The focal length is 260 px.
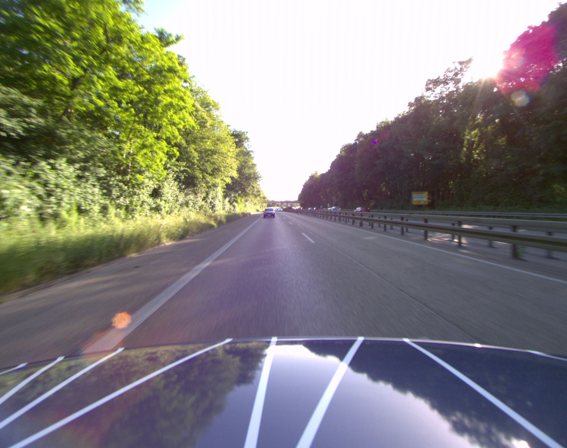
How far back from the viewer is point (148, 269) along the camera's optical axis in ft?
23.9

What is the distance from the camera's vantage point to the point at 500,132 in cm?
2615

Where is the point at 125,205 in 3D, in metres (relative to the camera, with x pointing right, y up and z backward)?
(-8.86, 1.07, -13.91)

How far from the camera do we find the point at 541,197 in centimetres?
2370

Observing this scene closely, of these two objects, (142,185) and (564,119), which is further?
(564,119)

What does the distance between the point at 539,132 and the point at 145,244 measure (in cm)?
2937

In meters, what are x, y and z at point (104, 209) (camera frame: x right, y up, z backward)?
(-9.12, 0.76, -12.63)

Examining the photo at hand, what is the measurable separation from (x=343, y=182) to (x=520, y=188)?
43195 mm

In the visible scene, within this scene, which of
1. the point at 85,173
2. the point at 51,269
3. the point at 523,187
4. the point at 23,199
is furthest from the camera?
the point at 523,187

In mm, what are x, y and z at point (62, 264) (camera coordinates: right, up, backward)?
(-5191, -937, -5860)

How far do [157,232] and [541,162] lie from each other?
3173 centimetres

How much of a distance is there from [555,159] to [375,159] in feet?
90.0

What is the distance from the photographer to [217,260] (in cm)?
838

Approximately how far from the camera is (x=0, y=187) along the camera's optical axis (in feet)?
24.9

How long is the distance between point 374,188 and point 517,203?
32.3 metres

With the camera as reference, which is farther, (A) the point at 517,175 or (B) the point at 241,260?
(A) the point at 517,175

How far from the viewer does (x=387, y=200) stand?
5380 cm

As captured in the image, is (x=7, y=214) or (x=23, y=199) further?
(x=23, y=199)

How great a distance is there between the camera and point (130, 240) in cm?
860

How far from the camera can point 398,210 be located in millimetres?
51733

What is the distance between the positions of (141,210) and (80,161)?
4.42 metres

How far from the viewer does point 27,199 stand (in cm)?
834

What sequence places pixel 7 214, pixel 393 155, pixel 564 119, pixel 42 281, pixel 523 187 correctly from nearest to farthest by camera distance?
pixel 42 281 → pixel 7 214 → pixel 564 119 → pixel 523 187 → pixel 393 155
